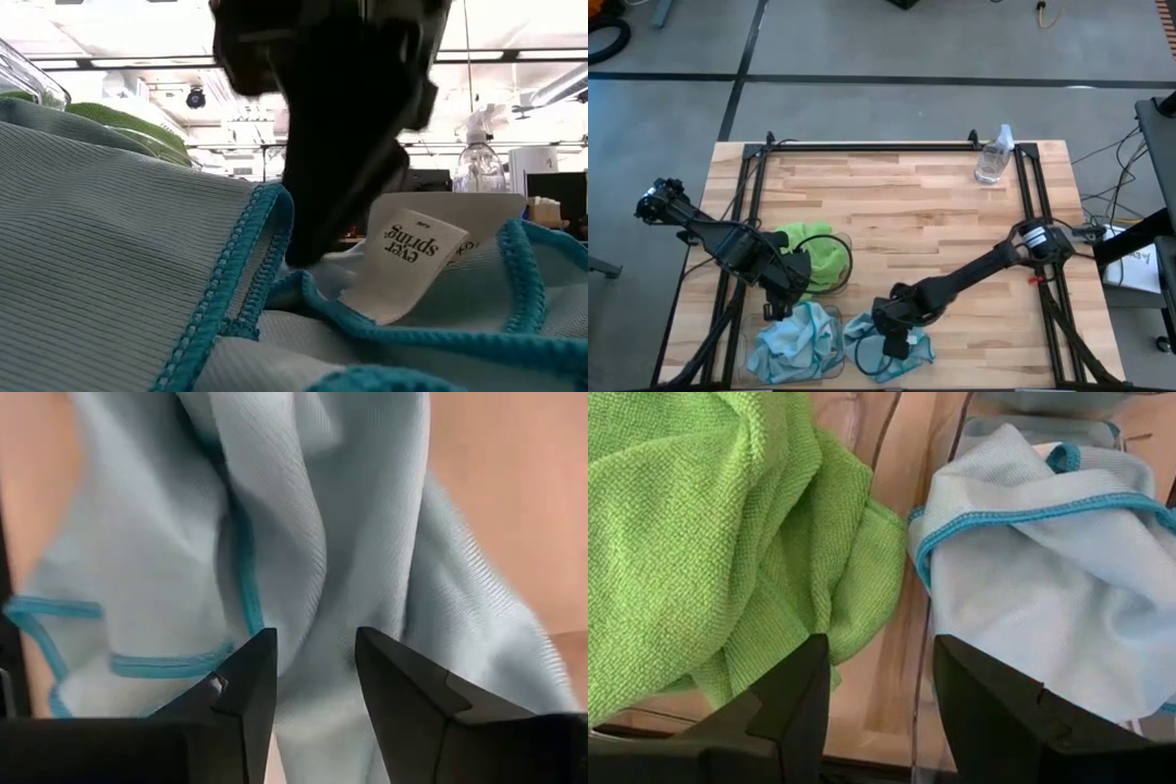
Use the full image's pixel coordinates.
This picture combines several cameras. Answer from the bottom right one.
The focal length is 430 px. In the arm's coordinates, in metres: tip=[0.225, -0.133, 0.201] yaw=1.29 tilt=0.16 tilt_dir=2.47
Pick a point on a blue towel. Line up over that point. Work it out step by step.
Blue towel: at (1064, 574)
Going straight down, the gripper lands at: (851, 572)
Error right in the picture: about 0.101 m
Error up in the picture: about 0.001 m
Picture right, in the arm's axes = (cos(yaw), sin(yaw)) = (cos(1.29), sin(1.29)) = (0.277, 0.961)
Picture up, in the arm's axes = (-sin(yaw), cos(yaw)) = (-0.961, 0.277)
Move = error right * picture right + error up * picture up = 0.101 * (0.277, 0.961) + 0.001 * (-0.961, 0.277) = (0.027, 0.097) m
New position = tip + move = (0.225, -0.133) + (0.027, 0.097) = (0.252, -0.036) m
Distance to move = sqrt(0.027^2 + 0.097^2) = 0.101 m
Lined up to begin with (within 0.02 m)? 0.101 >= 0.02, so no
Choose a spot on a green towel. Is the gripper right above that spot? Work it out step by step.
Green towel: at (643, 521)
Going straight down, the gripper lands at: (851, 572)
Error right in the picture: about -0.080 m
Error up in the picture: about 0.030 m
Picture right, in the arm's axes = (cos(yaw), sin(yaw)) = (cos(1.29), sin(1.29)) = (0.277, 0.961)
Picture up, in the arm's axes = (-sin(yaw), cos(yaw)) = (-0.961, 0.277)
Move = error right * picture right + error up * picture up = -0.080 * (0.277, 0.961) + 0.030 * (-0.961, 0.277) = (-0.051, -0.069) m
New position = tip + move = (0.225, -0.133) + (-0.051, -0.069) = (0.174, -0.202) m
Distance to move = sqrt((-0.051)^2 + (-0.069)^2) = 0.086 m
Lined up (within 0.02 m)? 0.086 >= 0.02, so no
